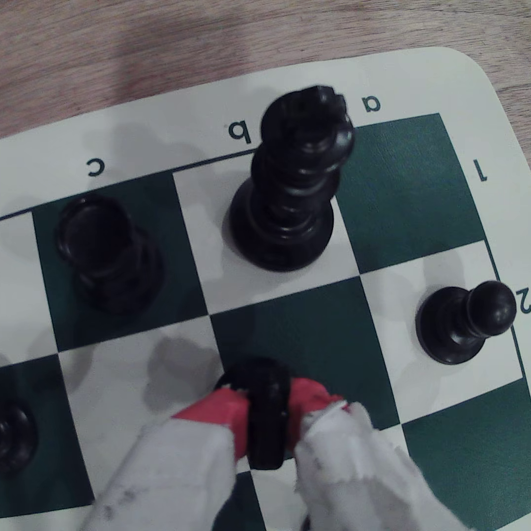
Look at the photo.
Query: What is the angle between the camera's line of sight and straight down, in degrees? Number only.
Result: 14
